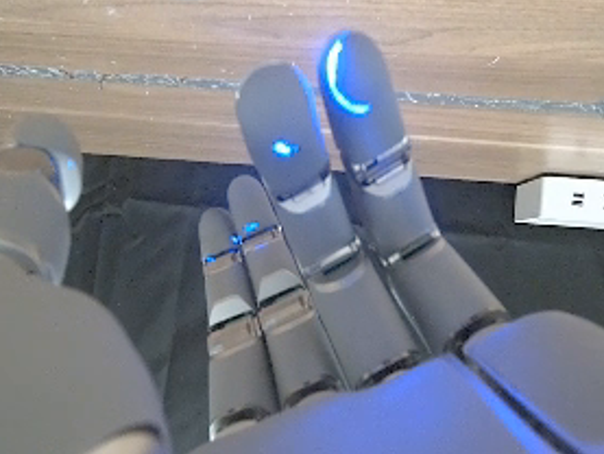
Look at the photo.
Q1. how far away is the spot at [539, 110] from the spot at [73, 123]
Give it in mm.
A1. 410 mm.

Q2. Which of the two, the spot at [517, 214] or the spot at [1, 77], is further from the camera?
A2. The spot at [517, 214].

Q3. Along the viewing direction, how far away is the spot at [467, 182], in mm?
A3. 619 mm.

Q4. Does the spot at [73, 123] lie beyond 1000 mm of the camera?
A4. No.

Q5. How far apart, point to point, are the spot at [585, 129] and the spot at [467, 182], in mm?
A5. 226 mm.

